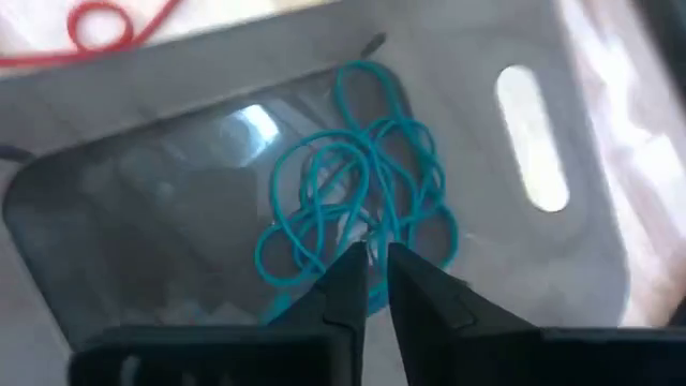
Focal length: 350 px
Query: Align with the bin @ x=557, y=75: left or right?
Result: right
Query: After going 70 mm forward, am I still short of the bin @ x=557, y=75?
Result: Yep.
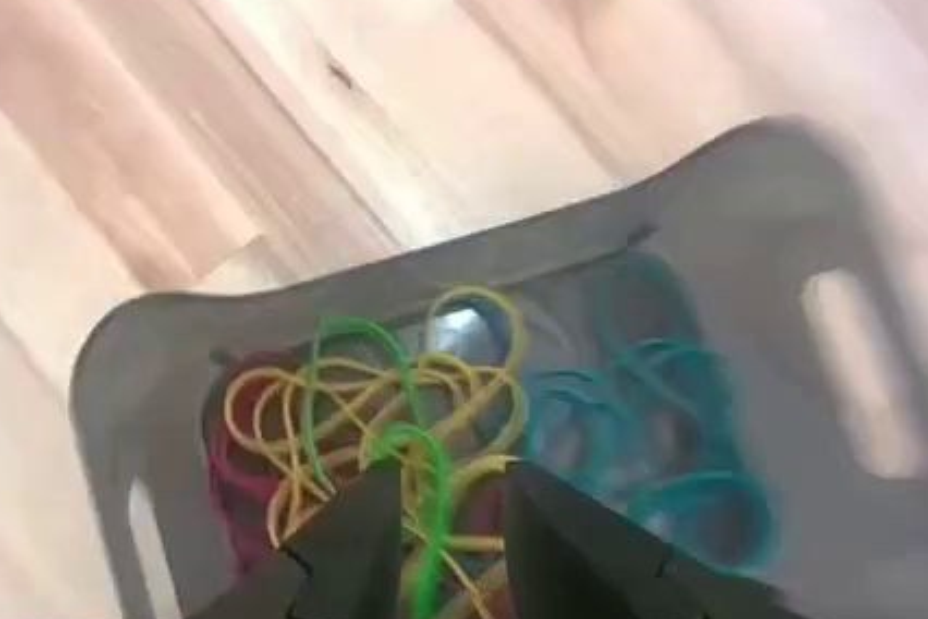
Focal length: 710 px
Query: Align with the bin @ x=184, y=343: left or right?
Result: left
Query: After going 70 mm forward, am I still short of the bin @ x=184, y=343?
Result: Yep.
